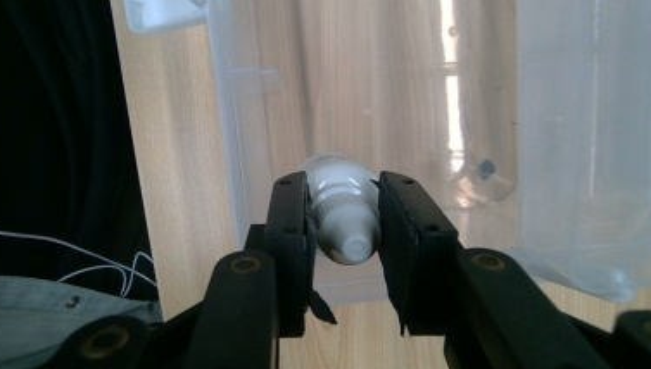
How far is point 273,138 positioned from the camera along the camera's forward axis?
249 mm

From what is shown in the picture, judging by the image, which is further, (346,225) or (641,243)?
(641,243)

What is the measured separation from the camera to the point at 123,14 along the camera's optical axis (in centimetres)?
22.9

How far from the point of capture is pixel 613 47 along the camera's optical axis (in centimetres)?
25.2

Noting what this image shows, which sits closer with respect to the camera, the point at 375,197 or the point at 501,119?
the point at 375,197

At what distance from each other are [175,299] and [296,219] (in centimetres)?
22.4

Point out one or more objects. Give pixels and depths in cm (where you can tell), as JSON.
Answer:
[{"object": "box wall", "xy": [232, 99]}, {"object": "bottle", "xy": [344, 206], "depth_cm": 9.4}]

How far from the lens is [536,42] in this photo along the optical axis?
0.815 feet

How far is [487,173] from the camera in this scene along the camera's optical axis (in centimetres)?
26.3

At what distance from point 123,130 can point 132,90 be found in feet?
0.113

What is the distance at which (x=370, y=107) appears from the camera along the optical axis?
0.818 feet

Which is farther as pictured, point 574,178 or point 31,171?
point 574,178

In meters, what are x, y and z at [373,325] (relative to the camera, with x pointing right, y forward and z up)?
(0.035, 0.279, -0.103)

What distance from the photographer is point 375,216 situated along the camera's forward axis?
96 millimetres

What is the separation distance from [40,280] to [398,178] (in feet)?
0.985

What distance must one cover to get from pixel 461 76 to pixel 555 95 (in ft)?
0.216

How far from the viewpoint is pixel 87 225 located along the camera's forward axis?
0.893ft

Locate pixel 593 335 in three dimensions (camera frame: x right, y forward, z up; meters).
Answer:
(0.043, 0.063, -0.024)
